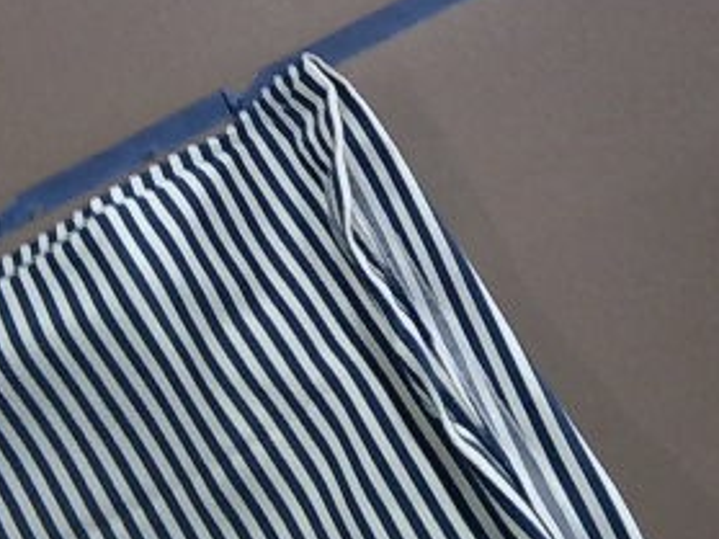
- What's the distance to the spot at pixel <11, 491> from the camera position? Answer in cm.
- It's roughly 31.5 cm from the lens.
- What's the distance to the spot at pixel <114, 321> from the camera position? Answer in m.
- Close to 0.322 m.
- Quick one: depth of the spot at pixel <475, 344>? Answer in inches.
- I'd say 12.4 in.
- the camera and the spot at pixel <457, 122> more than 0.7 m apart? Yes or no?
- no
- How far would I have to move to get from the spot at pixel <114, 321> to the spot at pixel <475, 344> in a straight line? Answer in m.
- My estimate is 0.097 m.
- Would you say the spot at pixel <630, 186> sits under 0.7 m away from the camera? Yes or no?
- yes
